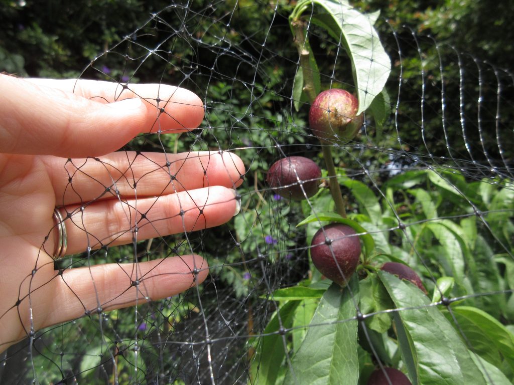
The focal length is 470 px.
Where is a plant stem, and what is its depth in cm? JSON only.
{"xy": [312, 97], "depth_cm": 20.3}
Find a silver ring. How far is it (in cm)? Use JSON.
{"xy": [60, 235], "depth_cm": 20.9}
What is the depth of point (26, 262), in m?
0.197
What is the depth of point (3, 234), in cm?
19.6
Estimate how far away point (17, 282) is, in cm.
19.4
